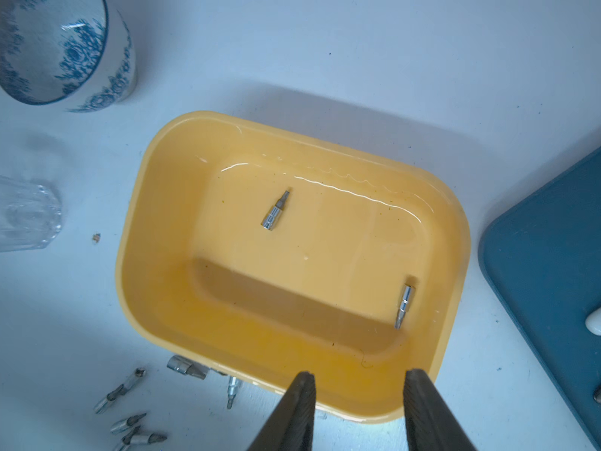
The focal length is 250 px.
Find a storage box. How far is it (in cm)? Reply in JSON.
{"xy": [149, 273], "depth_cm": 22.3}
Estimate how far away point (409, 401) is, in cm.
8.0
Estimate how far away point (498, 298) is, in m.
0.222
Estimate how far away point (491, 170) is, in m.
0.229
